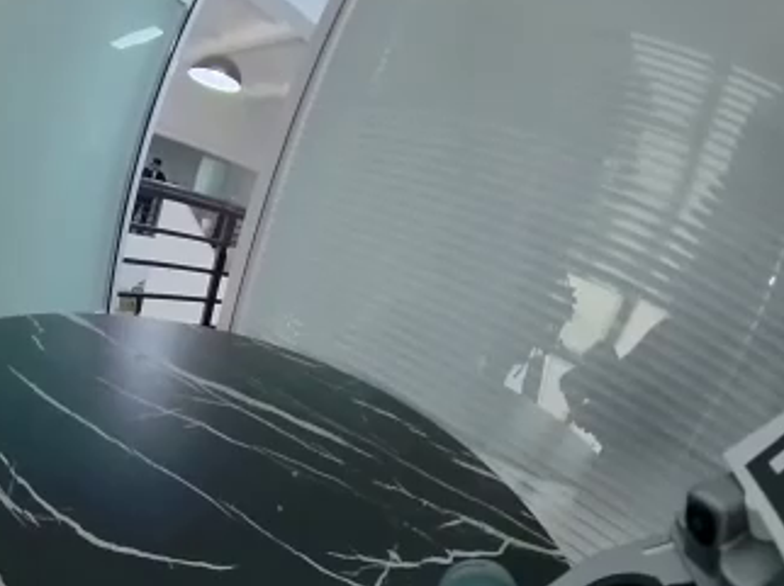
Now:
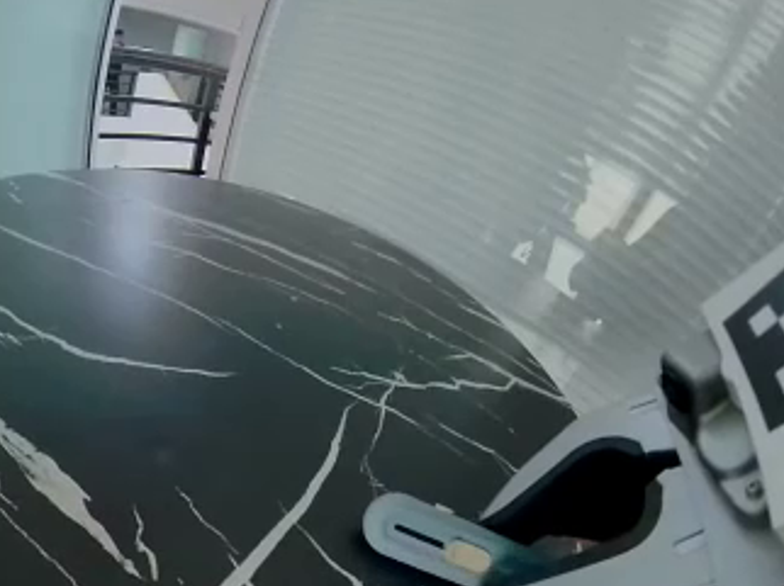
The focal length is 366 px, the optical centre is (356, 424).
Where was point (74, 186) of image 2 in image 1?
[94, 334]
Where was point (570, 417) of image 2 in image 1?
[564, 568]
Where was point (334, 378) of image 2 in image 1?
[331, 564]
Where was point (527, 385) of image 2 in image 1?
[520, 544]
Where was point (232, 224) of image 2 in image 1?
[241, 387]
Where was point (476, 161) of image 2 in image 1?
[465, 317]
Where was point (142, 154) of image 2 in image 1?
[163, 281]
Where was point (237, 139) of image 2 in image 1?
[251, 277]
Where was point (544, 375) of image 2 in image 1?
[538, 529]
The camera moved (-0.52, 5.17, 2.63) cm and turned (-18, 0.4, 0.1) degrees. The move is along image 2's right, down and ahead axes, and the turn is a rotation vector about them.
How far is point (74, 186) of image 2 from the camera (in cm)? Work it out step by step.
In image 1: (94, 334)
Lens distortion: too large to triangulate
Depth by eye ≈ 35.6 cm
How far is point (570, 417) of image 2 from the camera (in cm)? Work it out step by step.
In image 1: (564, 568)
Lens distortion: too large to triangulate
Depth by eye ≈ 37.4 cm
